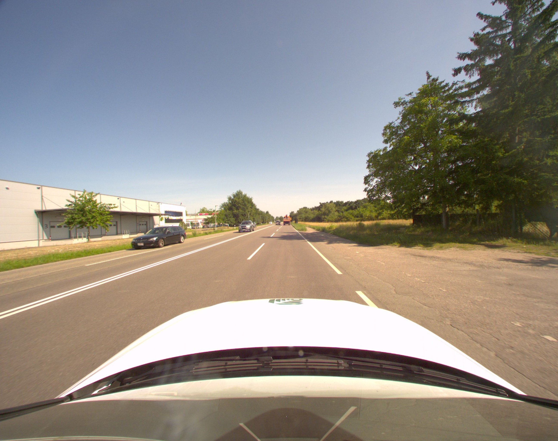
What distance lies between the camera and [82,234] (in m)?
38.7

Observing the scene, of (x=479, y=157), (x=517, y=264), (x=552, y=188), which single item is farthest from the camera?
(x=479, y=157)

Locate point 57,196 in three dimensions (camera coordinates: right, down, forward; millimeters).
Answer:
(-37485, -3686, 34753)

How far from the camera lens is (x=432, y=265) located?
7.30 meters

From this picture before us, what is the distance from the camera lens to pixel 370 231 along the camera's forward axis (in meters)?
20.9

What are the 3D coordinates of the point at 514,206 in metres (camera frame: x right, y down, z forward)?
(13.58, -0.73, 12.23)

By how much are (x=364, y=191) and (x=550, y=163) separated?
12.3m

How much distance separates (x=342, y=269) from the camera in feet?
21.3

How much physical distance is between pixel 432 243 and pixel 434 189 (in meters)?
4.35

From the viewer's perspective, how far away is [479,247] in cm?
982

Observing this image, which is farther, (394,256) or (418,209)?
(418,209)

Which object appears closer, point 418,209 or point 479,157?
point 479,157

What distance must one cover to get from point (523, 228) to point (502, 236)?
3.11m

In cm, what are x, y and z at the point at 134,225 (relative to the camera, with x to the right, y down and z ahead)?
(-3697, 166, 5206)

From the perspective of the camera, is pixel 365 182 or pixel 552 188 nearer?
pixel 552 188

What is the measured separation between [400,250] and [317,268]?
647 centimetres

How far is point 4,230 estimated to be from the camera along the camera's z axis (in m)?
28.0

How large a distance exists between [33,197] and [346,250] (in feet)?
150

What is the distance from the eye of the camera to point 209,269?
264 inches

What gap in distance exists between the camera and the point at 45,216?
1296 inches

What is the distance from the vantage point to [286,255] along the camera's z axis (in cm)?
912

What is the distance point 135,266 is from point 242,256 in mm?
3889

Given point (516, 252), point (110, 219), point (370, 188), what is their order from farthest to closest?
point (110, 219), point (370, 188), point (516, 252)
